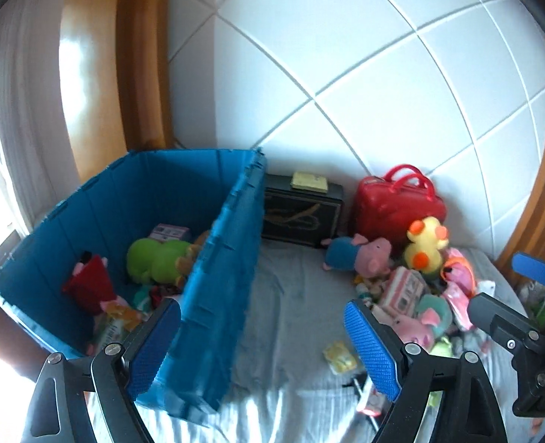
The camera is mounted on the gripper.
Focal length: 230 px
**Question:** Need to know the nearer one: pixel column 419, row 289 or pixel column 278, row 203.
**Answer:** pixel column 419, row 289

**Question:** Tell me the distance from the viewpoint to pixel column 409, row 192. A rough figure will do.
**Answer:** 23 inches

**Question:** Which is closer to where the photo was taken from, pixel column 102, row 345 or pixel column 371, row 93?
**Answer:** pixel column 102, row 345

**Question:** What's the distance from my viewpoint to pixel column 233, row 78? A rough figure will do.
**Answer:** 23 inches

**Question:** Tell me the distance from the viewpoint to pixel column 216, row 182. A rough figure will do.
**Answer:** 25 inches

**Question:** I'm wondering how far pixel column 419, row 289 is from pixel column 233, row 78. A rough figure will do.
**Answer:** 30 inches

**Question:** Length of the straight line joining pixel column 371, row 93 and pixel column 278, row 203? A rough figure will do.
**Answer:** 17 inches

